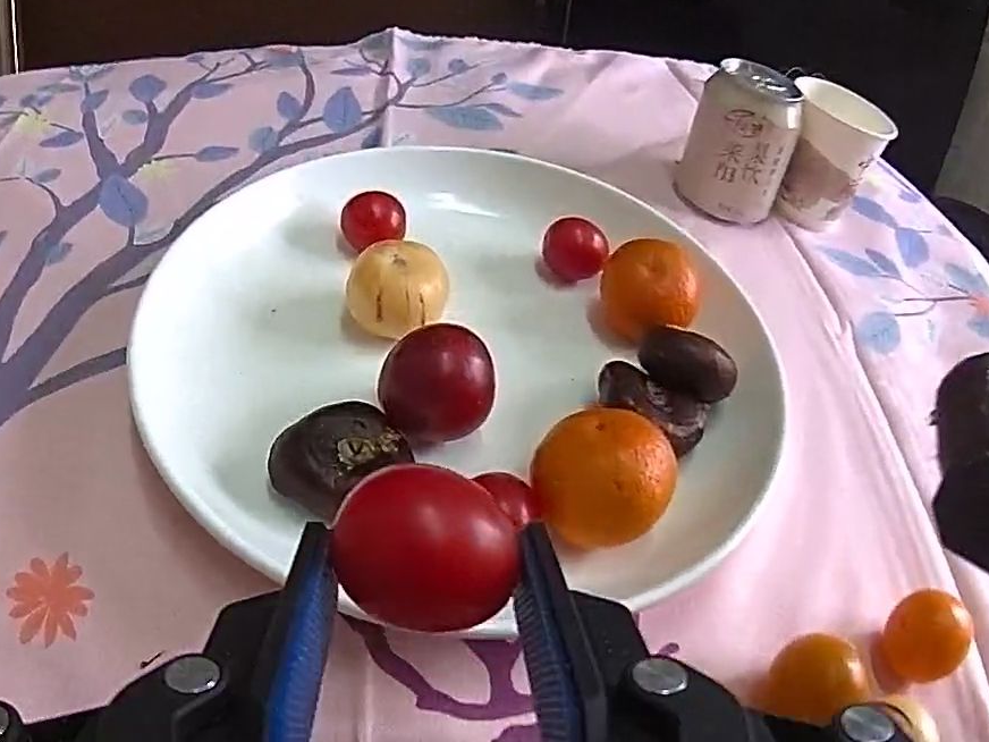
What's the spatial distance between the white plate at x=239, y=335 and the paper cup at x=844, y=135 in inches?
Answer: Around 14.0 in, point to point.
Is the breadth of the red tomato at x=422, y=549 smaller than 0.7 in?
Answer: No.
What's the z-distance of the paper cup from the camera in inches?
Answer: 13.5 in or so.
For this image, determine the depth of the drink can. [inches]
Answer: About 13.5 in from the camera.
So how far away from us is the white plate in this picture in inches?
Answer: That's 11.0 in.
